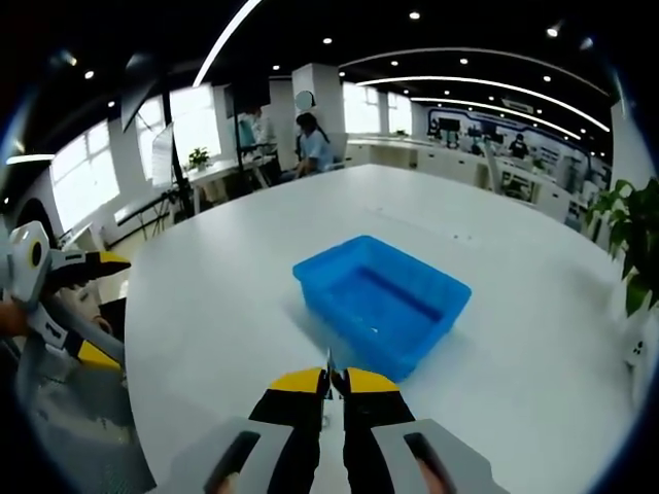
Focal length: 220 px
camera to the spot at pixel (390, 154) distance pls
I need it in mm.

Approx. 2991 mm

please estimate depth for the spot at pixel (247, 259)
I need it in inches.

Approx. 14.7 in

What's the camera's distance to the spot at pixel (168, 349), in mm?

Approx. 210 mm

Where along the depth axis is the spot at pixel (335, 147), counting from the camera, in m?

Approx. 2.050 m

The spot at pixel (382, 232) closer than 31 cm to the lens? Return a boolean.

False

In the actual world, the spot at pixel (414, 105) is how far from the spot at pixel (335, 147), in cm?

Approx. 483.2 cm

